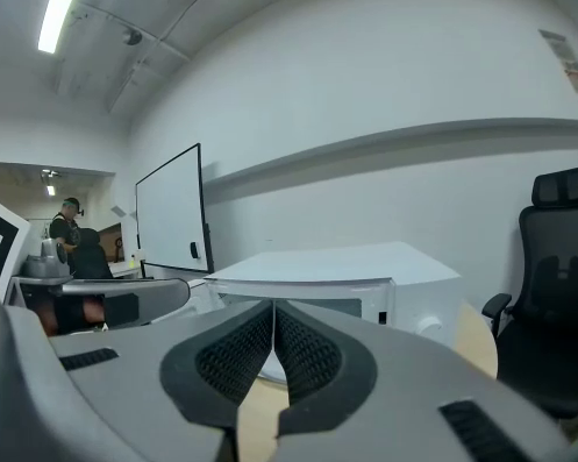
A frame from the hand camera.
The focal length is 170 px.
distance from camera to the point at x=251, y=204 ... 122.5 centimetres
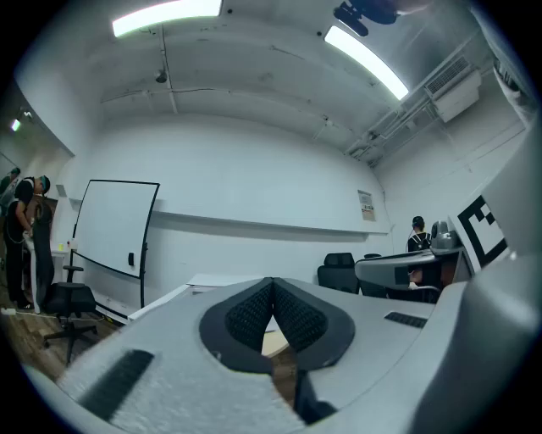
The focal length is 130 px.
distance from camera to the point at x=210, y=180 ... 128.2 centimetres
